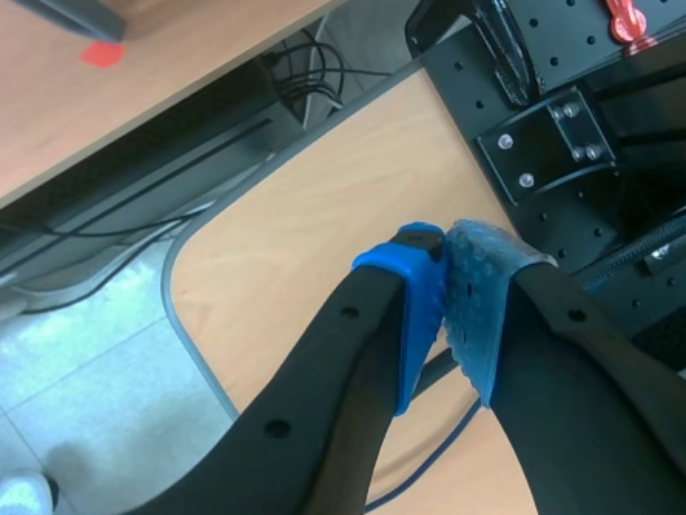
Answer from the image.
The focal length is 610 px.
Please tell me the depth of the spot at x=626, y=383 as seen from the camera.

About 7cm

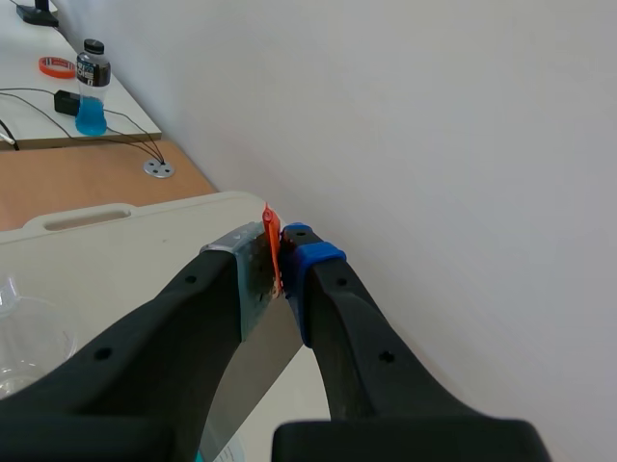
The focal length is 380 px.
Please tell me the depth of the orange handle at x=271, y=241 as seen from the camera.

About 12cm

